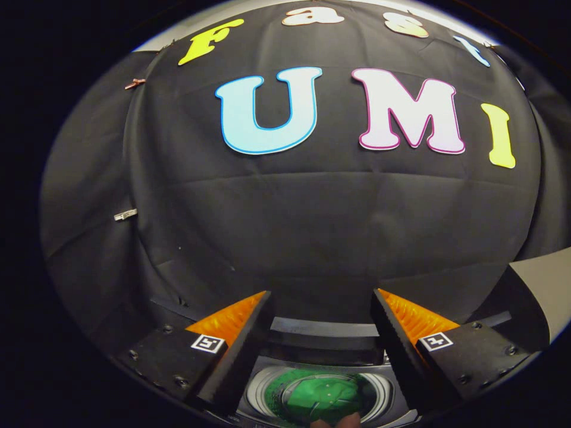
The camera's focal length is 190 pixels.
1. Quick sanity check: the black cloth wall at <320, 220> more than 1 m out from the camera?
no
2. how far away is the spot at pixel <355, 94> from the camera in this shot
Its depth is about 0.408 m.
3. Based on this photo, what's the distance between the black cloth wall at <320, 220> and the spot at pixel <443, 138>?
The distance is about 0.472 m.
